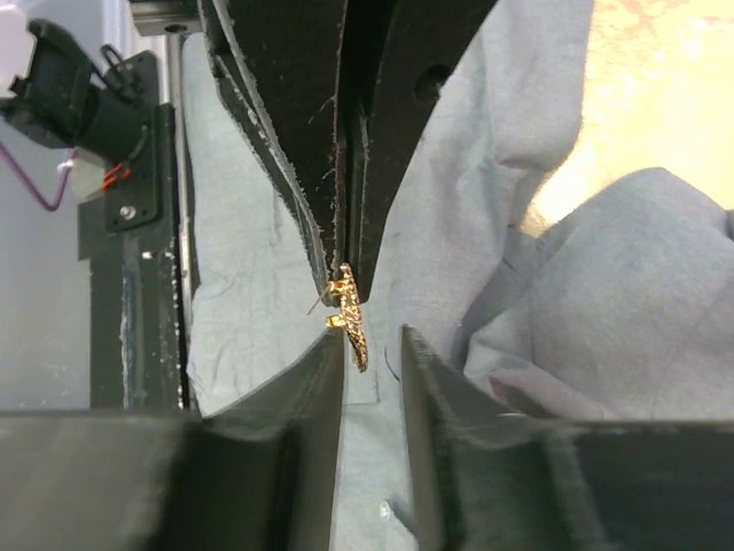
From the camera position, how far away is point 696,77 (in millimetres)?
303

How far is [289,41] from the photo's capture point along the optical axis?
0.243 feet

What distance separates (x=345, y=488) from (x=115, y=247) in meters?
0.342

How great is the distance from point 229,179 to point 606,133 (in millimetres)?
321

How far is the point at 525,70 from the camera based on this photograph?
312 millimetres

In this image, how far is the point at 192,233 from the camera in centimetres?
44.1

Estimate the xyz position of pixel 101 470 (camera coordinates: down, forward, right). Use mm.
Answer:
(13, 31, -19)

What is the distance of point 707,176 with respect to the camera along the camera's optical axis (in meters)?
0.291

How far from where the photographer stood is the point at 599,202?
0.969 ft

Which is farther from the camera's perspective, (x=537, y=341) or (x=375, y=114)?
(x=537, y=341)

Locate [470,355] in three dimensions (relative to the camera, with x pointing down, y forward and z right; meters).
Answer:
(0.041, 0.257, 0.054)

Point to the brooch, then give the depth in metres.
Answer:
(350, 319), 0.137 metres

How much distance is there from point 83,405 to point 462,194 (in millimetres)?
423

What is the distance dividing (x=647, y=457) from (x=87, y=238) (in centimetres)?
56.2

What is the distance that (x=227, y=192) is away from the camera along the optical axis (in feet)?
1.399

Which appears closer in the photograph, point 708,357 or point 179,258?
point 708,357

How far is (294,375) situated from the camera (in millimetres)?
99
